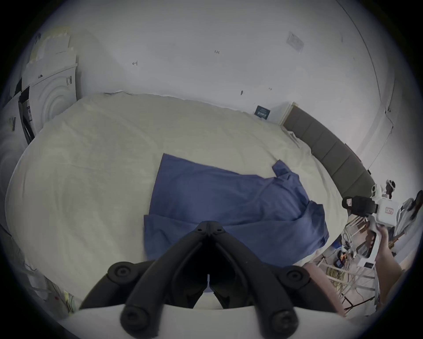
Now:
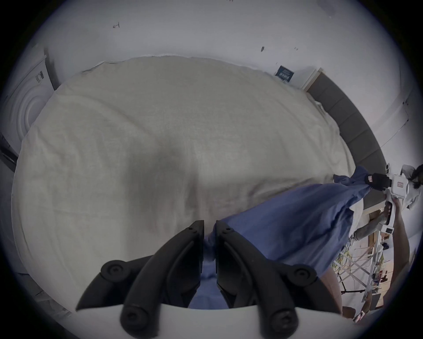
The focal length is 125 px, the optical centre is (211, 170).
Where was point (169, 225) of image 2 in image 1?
[151, 181]
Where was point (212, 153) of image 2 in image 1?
[186, 152]
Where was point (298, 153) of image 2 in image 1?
[257, 161]
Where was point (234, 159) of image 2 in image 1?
[201, 157]
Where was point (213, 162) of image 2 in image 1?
[186, 156]
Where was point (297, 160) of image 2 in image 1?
[256, 165]
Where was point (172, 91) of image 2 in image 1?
[168, 120]
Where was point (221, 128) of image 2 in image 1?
[195, 141]
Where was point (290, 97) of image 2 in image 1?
[261, 129]
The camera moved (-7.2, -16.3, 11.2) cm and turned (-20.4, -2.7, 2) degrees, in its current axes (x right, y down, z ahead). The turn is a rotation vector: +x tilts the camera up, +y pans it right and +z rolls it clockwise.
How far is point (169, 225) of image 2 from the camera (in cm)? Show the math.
Match in image 1: (151, 181)
Lens distortion: too large to triangulate
Estimated depth ≈ 18.6 cm
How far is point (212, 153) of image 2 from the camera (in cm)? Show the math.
Match in image 1: (186, 152)
Lens distortion: small
Corrected for the turn = (186, 152) rotated by (20.4, 2.7, -2) degrees = (188, 103)
Parallax in y = 103 - 153 = -50 px
Pixels from centre = 103 - 170 = -67 px
Depth = (focal length * move down - pixels from centre * move ahead) / parallax = (125 * (-16.3) - (-67) * 11.2) / (-50) = (-2037.5 - (-750.4)) / (-50) = -1287.1 / (-50) = 25.7 cm
